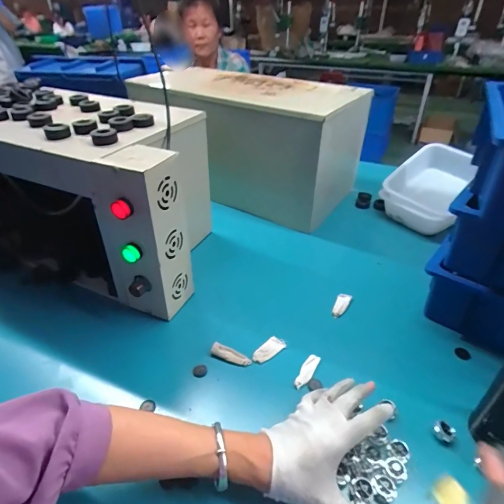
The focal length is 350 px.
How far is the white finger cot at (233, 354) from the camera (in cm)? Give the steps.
Edges: (211, 347), (250, 364)
Physical size: about 6.7 cm
Apparent size = sqrt((250 - 211)^2 + (364 - 347)^2) = 43 px
Distance = focal length * physical size / apparent size = 350 * 6.7 / 43 = 54.5 cm
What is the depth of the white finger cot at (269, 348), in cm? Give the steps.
Edges: (253, 361), (281, 339)
Physical size: about 5.7 cm
Apparent size = sqrt((281 - 253)^2 + (361 - 339)^2) = 36 px
Distance = focal length * physical size / apparent size = 350 * 5.7 / 36 = 55.4 cm
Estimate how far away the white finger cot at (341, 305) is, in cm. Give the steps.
Edges: (345, 294), (336, 318)
Physical size: about 4.8 cm
Apparent size = sqrt((345 - 336)^2 + (318 - 294)^2) = 26 px
Distance = focal length * physical size / apparent size = 350 * 4.8 / 26 = 64.6 cm
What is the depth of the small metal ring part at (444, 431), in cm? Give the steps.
Edges: (433, 425), (454, 441)
Physical size: about 3.4 cm
Apparent size = sqrt((454 - 433)^2 + (441 - 425)^2) = 26 px
Distance = focal length * physical size / apparent size = 350 * 3.4 / 26 = 45.8 cm
